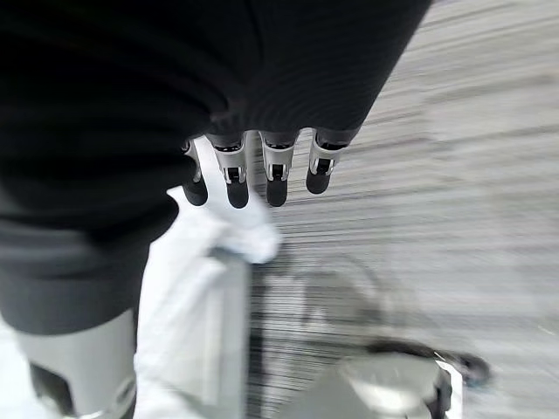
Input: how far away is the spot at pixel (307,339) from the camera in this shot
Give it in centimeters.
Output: 64.1 centimeters, roughly.
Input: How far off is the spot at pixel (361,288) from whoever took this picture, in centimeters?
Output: That's 61.2 centimeters.
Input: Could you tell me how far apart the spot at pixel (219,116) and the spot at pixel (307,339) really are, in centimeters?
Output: That's roughly 64.9 centimeters.
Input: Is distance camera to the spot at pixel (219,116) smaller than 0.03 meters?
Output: No
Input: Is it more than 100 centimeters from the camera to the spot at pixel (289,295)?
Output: No
